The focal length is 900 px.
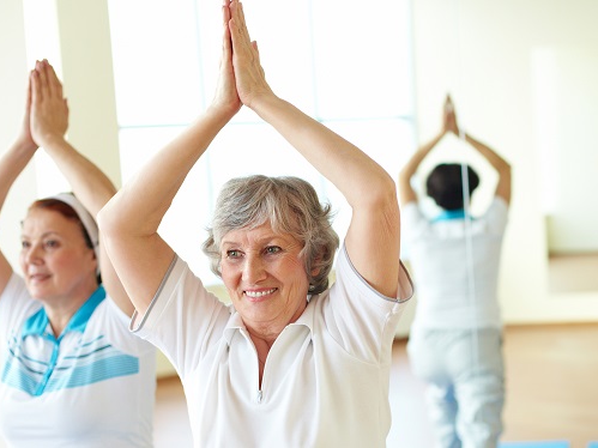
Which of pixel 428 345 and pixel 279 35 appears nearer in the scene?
pixel 279 35

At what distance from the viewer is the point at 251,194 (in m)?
1.46

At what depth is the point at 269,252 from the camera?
1.46 m

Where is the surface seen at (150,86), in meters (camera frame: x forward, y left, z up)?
(2.29, 0.37, 0.35)

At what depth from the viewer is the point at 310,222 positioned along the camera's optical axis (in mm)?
1465

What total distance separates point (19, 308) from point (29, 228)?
0.75 feet

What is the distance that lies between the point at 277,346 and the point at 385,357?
0.18m

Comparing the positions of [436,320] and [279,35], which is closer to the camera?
[279,35]

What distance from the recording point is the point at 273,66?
2.26 m

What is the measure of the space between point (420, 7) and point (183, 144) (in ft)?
4.41

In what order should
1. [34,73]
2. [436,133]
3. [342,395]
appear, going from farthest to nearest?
[436,133]
[34,73]
[342,395]

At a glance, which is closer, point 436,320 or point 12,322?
point 12,322

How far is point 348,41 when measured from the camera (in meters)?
2.33

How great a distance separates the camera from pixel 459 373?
9.19 feet

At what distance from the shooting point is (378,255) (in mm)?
1383

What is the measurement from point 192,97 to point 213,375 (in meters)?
1.04

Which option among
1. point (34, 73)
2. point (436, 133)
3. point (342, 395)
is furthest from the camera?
point (436, 133)

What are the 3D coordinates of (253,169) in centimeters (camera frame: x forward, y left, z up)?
(230, 12, 14)

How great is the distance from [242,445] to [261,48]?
3.80ft

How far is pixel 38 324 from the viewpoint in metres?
2.06

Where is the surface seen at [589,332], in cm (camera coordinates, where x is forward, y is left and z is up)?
(280, -91, -34)

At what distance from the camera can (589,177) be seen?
2.73 m

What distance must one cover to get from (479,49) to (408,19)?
0.28 metres
